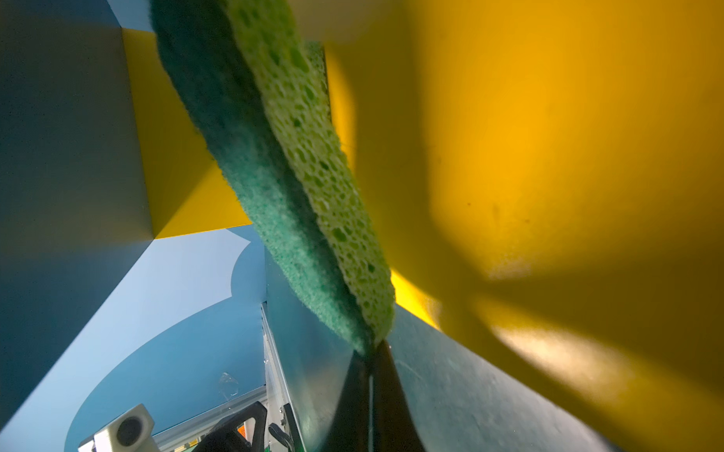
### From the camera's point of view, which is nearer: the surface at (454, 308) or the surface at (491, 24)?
It's the surface at (491, 24).

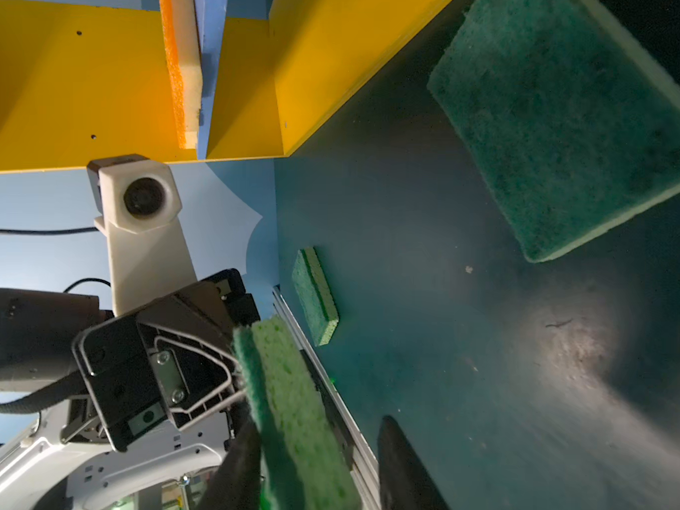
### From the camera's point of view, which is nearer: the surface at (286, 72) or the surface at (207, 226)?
It's the surface at (286, 72).

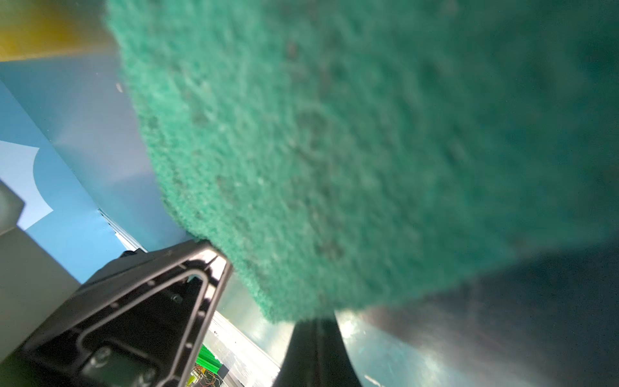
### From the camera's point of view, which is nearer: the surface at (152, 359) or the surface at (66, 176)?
It's the surface at (152, 359).

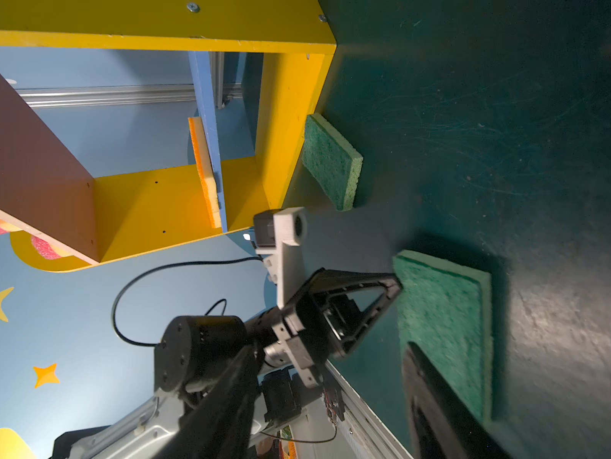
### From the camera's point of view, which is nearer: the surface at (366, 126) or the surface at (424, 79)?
It's the surface at (424, 79).

